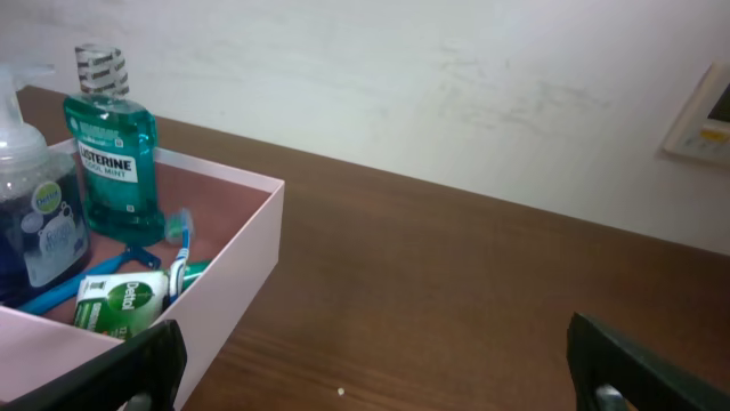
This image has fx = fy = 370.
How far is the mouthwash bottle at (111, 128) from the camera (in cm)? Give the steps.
Real span ~ 17.6 cm
Edge pixels: (94, 45), (136, 245)
Apparent span = sqrt((136 - 94)**2 + (245 - 45)**2) = 204 px
Distance from the camera = focal length * real span / apparent span = 370 * 17.6 / 204 = 31.9 cm
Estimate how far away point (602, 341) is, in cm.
7.7
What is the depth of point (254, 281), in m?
0.321
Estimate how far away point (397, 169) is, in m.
0.630
